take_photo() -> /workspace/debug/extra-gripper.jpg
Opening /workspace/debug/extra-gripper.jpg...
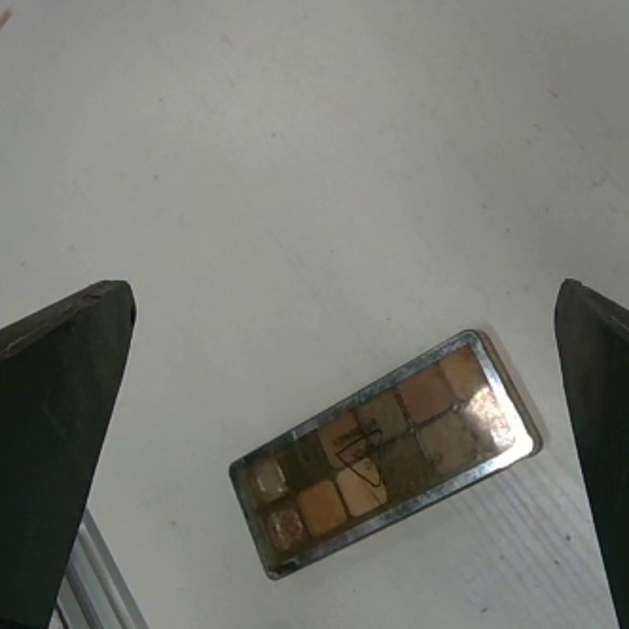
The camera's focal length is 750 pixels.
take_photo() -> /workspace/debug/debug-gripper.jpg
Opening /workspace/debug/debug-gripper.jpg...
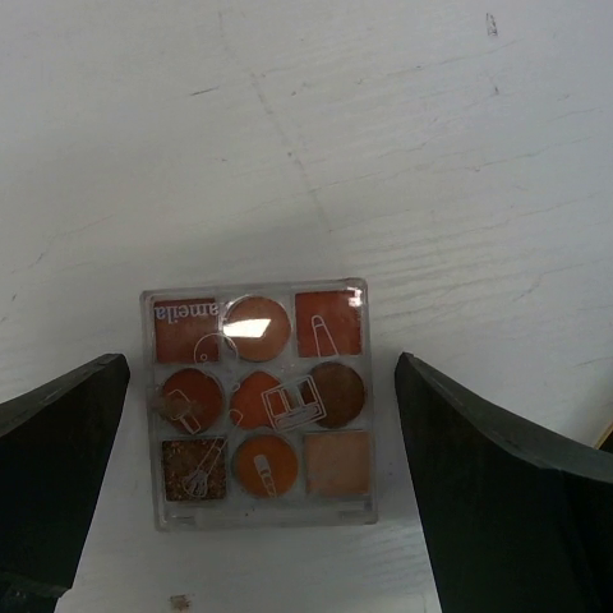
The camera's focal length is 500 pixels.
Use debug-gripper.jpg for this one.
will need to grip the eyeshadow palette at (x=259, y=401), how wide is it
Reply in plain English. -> About 2.6 inches across.
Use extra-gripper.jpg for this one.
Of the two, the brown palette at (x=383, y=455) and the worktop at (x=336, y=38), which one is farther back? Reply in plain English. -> the worktop
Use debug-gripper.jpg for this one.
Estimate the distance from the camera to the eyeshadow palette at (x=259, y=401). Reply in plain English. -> Roughly 5.8 inches.
